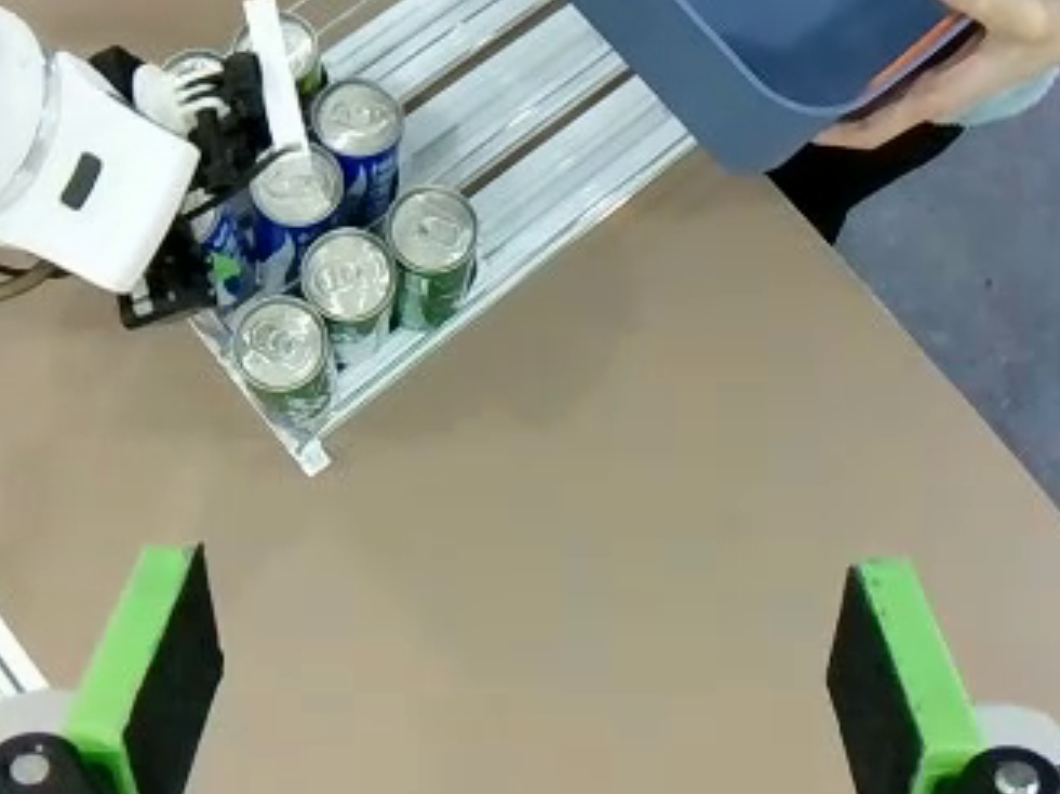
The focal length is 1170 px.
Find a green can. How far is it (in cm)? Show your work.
Location: (283, 358)
Edges: (249, 383), (325, 333)
Span in pixels = √((325 - 249)² + (383 - 333)²) = 91 px
Actual span ≈ 4.8 cm
Distance = focal length × actual span / span in pixels = 1170 × 4.8 / 91 = 61.7 cm
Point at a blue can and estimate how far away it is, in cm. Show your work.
Location: (296, 196)
Edges: (254, 218), (335, 218)
Span in pixels = 335 - 254 = 81 px
Actual span ≈ 4.5 cm
Distance = focal length × actual span / span in pixels = 1170 × 4.5 / 81 = 65.0 cm
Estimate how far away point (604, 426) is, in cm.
75.0
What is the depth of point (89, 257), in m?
0.429
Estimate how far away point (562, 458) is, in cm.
74.1
